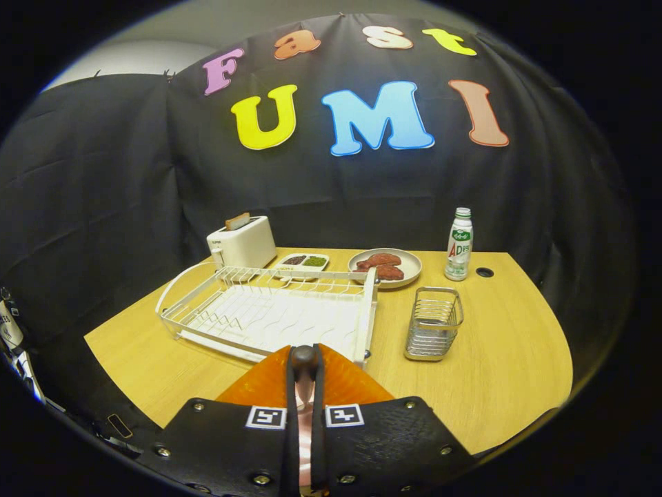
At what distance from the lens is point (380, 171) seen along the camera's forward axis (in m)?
0.69

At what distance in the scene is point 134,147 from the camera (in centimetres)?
60.6

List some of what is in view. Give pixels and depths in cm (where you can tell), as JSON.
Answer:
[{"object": "white toaster", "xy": [243, 241], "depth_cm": 60.9}, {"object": "thin pink spoon handle", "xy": [305, 407]}, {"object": "bottle", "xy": [458, 244], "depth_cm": 47.7}, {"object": "wire basket", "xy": [434, 322]}, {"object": "wooden table", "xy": [506, 359]}, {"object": "orange plate", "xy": [343, 383]}]

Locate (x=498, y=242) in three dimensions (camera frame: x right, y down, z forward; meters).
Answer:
(0.599, -0.032, 0.641)

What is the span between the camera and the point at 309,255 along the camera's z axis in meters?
0.76

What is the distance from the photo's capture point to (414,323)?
29.1cm

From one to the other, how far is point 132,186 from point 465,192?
1.29 metres

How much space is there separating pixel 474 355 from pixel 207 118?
4.203ft

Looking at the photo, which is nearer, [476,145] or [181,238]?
[476,145]

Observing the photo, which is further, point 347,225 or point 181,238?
point 181,238

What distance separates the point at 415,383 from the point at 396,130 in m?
0.74

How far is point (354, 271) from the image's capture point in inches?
23.66

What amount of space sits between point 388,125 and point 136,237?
1.12m

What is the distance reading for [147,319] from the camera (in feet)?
1.51

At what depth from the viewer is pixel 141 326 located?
41.8 cm

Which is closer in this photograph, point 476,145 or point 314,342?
point 314,342

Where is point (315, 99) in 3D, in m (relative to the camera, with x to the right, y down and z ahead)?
(-0.035, -0.624, 0.653)

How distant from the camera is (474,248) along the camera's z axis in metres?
0.68
